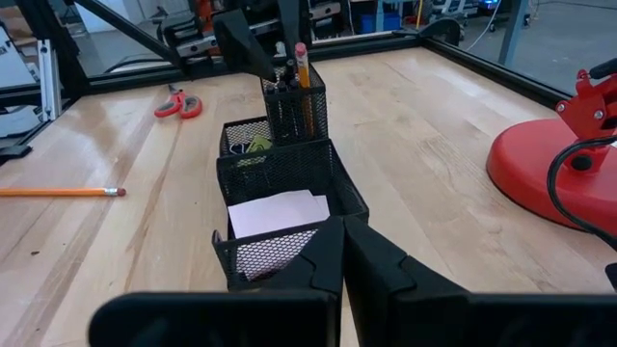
Query: the spot at pixel (x=295, y=194) or the spot at pixel (x=383, y=279) nearer to camera
1. the spot at pixel (x=383, y=279)
2. the spot at pixel (x=295, y=194)
Result: 1
Query: Is the spot at pixel (x=482, y=238) farther from the camera than the spot at pixel (x=592, y=43)?
1. No
2. Yes
Result: 1
Query: how far apart the spot at pixel (x=571, y=276) and the spot at pixel (x=339, y=184)
1. 0.094 m
2. 0.052 m
3. 0.172 m
Result: 3
Query: Estimate the camera's range to the spot at pixel (x=571, y=276).
1. 0.114 m
2. 0.208 m
Result: 2
Query: Tell me how far into the scene the spot at pixel (x=443, y=146) sits, measured from the camera.
1. 0.182 m
2. 0.095 m
3. 0.348 m
Result: 3
Query: Give me the range from the camera to the spot at pixel (x=339, y=184).
1. 0.265 m
2. 0.429 m
3. 0.695 m
4. 0.164 m
Result: 1
